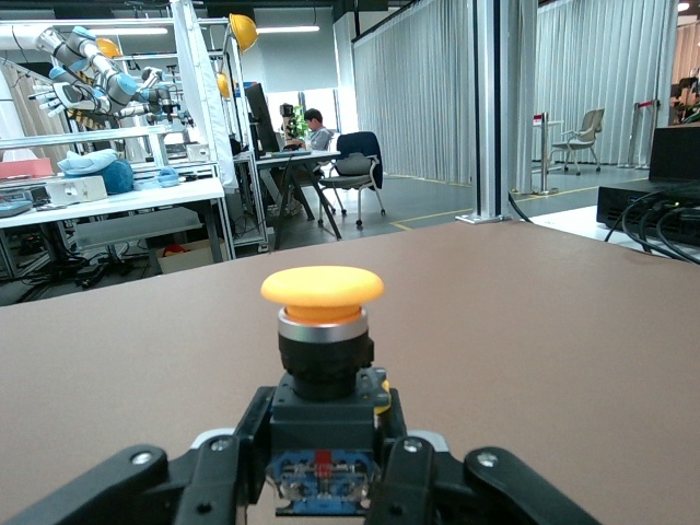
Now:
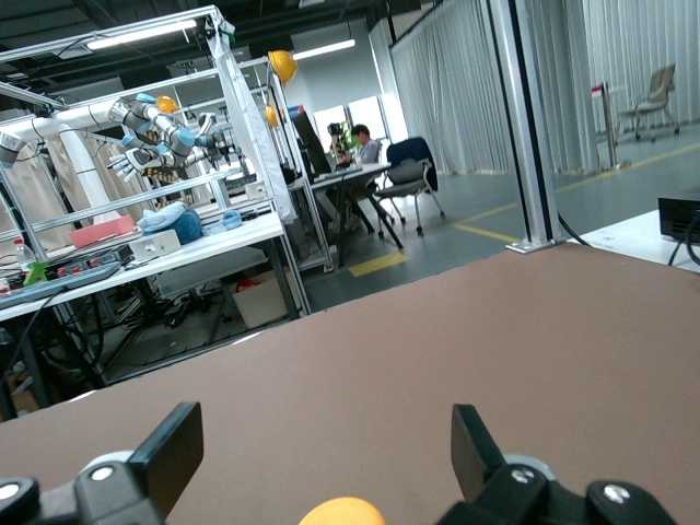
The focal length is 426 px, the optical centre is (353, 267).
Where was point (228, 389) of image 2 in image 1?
[156, 310]
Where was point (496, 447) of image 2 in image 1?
on the gripper
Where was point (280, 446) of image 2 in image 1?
[216, 358]
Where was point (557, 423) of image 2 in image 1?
[507, 347]
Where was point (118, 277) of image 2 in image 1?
[29, 216]
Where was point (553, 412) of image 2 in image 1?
[504, 339]
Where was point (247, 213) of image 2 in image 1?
[186, 174]
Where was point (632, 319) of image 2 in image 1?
[574, 277]
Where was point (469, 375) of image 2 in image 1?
[420, 309]
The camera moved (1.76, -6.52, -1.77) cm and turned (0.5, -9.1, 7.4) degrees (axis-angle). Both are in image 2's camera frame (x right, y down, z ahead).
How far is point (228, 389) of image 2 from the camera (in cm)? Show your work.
Same point in image 1: (156, 310)
Lens distortion: small
Without the rotation = (156, 310) rotated by (-0.5, 9.1, -7.4) degrees = (240, 331)
Disparity in y = 331 - 389 = -58 px
Pixels from centre = 331 - 267 = 64 px
Depth = (focal length · move down - pixels from centre · move ahead) / disparity = (426 · (-6.52) - 64 · (-1.77)) / (-58) = (-2777.52 - (-113.28)) / (-58) = -2664.24 / (-58) = 45.9 cm
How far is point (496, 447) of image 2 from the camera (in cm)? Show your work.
Same point in image 1: it moves with the camera, so can't triangulate
Depth ≈ 11.7 cm
